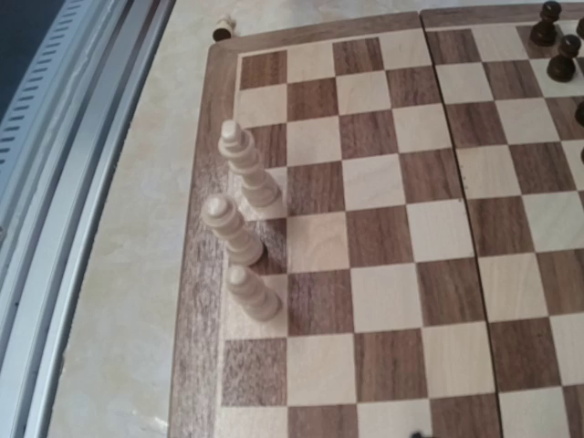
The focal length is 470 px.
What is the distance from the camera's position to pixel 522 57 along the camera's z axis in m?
0.254

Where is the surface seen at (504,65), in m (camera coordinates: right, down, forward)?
(0.128, -0.091, 0.253)

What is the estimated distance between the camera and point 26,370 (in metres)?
0.249

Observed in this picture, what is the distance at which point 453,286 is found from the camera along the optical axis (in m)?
0.201

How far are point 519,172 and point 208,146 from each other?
0.559 feet

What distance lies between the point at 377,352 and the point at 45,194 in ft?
0.823

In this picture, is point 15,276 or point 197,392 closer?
point 197,392

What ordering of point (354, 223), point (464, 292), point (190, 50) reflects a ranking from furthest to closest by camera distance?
1. point (190, 50)
2. point (354, 223)
3. point (464, 292)

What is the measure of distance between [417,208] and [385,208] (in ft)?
0.051

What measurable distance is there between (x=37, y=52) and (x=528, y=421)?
46.7 centimetres

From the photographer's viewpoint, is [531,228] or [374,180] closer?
[531,228]

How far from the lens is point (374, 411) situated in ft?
0.601

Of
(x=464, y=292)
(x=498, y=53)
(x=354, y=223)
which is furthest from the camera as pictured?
(x=498, y=53)

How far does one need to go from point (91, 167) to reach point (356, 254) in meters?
0.202

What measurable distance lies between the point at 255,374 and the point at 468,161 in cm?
14.8

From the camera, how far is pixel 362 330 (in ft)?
0.657

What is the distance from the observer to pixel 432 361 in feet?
0.616

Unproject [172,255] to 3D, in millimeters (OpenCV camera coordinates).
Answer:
(-67, 21, 267)

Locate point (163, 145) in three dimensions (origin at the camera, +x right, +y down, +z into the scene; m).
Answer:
(-0.084, -0.050, 0.307)

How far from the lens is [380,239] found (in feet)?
0.716

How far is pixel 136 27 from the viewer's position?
37.7 centimetres

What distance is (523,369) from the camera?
178 millimetres

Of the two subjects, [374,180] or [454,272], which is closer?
[454,272]
